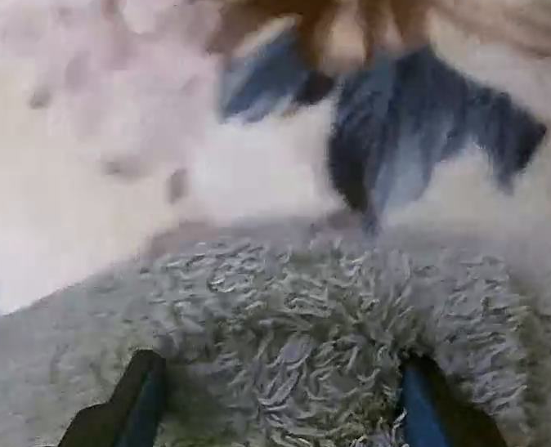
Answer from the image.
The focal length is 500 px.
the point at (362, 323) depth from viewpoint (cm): 12
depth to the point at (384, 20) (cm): 15
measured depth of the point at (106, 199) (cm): 21
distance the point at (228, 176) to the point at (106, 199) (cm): 7
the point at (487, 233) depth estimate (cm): 13
